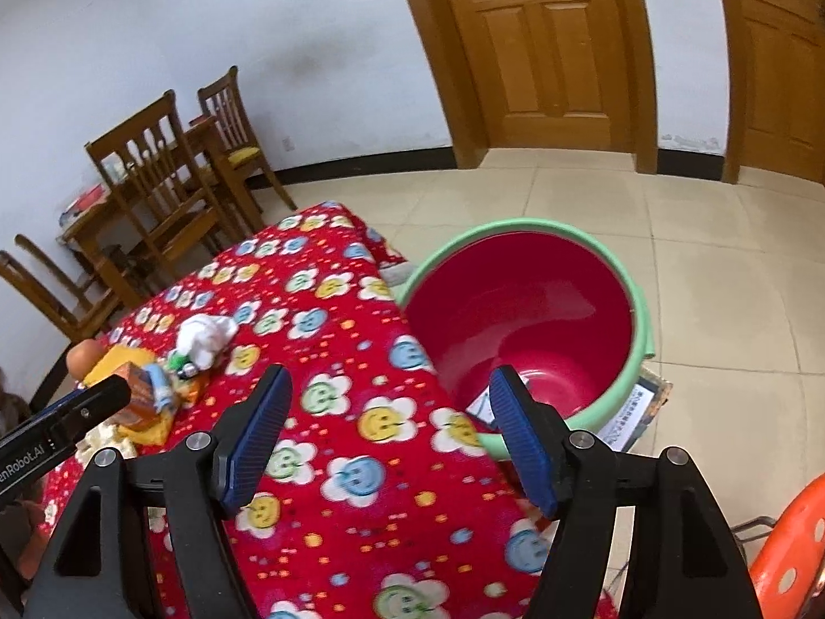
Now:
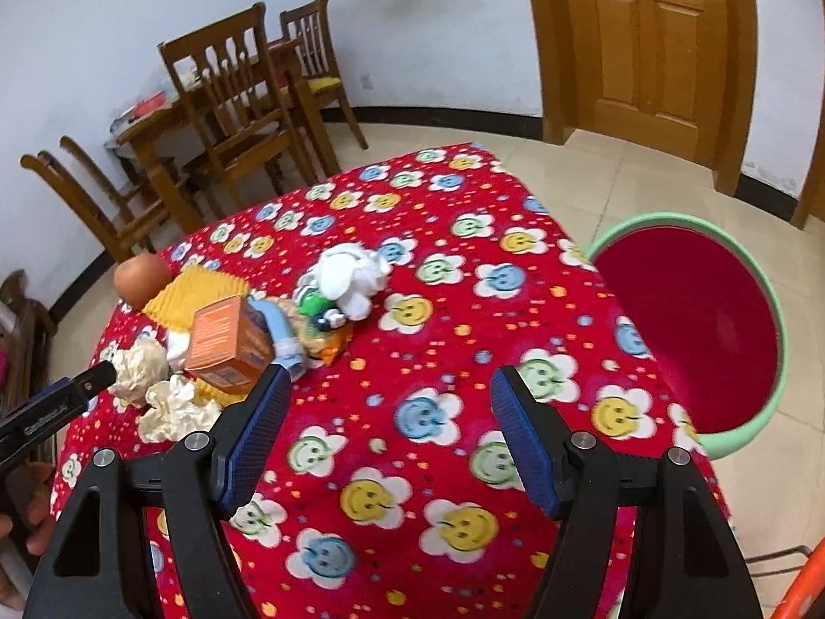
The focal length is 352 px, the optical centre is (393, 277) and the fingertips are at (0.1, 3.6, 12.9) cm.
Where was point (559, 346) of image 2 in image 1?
[339, 370]
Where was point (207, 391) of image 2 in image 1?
[121, 430]
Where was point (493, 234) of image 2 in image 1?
[313, 285]
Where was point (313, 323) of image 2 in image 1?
[177, 375]
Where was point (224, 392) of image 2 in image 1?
[131, 429]
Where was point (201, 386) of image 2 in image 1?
[117, 427]
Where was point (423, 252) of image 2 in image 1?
[262, 310]
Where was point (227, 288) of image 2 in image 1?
[137, 358]
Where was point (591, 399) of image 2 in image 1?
[358, 410]
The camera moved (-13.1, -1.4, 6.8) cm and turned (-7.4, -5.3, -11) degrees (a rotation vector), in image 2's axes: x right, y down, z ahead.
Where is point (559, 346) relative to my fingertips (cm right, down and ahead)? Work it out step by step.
Match in image 1: (339, 370)
Lens distortion: too large to triangulate
Depth ~ 20.1 cm
Right of the camera ~ 10.4 cm
Down from the camera ~ 4.3 cm
Offset = (right, down, depth) - fingertips = (10.4, 4.3, 20.1) - (0.1, 3.6, 12.9) = (10.3, 0.7, 7.2) cm
Would the fingertips close on that exact spot? no
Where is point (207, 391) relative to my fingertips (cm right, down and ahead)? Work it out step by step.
Match in image 1: (121, 430)
Lens distortion: too large to triangulate
Depth ~ 23.1 cm
Right of the camera ~ -14.1 cm
Down from the camera ~ 8.7 cm
Offset = (right, down, depth) - fingertips = (-14.1, 8.7, 23.1) - (0.1, 3.6, 12.9) = (-14.2, 5.1, 10.2) cm
Would the fingertips close on that exact spot? no
